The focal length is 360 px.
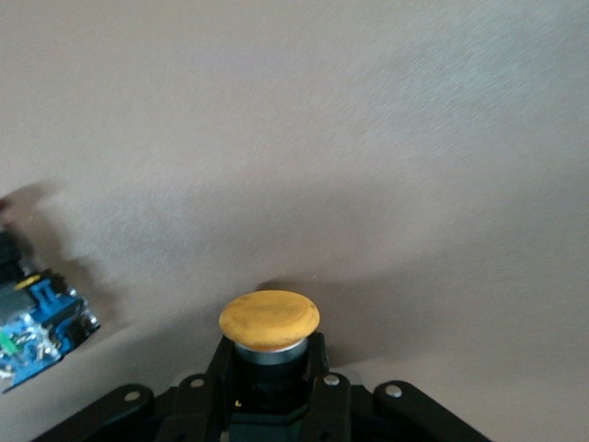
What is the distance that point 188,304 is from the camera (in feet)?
0.54

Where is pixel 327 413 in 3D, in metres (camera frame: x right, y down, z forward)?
(0.008, 0.050, 0.093)

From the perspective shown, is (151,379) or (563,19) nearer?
(563,19)

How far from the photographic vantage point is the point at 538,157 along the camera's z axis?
0.14m

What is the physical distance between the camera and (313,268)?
156mm

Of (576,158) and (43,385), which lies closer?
(576,158)

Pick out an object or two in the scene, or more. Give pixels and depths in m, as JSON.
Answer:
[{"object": "yellow-capped button", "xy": [269, 322], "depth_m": 0.136}]

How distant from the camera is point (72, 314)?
0.530 feet

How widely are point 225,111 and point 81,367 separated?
0.14 metres

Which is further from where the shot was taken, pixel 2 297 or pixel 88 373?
pixel 88 373

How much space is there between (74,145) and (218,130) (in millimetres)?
67

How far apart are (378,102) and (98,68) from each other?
0.392 feet

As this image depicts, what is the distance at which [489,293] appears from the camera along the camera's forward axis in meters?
0.15

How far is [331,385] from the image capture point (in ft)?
0.37

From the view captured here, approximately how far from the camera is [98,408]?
10.2 cm

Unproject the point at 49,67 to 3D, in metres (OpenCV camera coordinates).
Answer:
(-0.107, -0.067, 0.153)

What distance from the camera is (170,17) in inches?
5.68

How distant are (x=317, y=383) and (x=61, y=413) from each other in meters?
0.15
